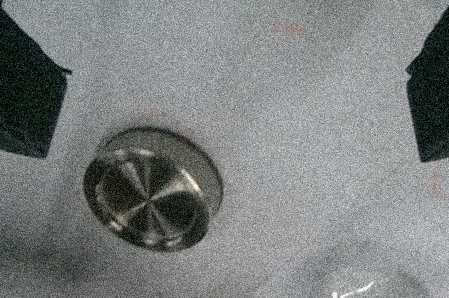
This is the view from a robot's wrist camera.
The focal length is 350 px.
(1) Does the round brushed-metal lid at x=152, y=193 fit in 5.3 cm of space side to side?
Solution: no
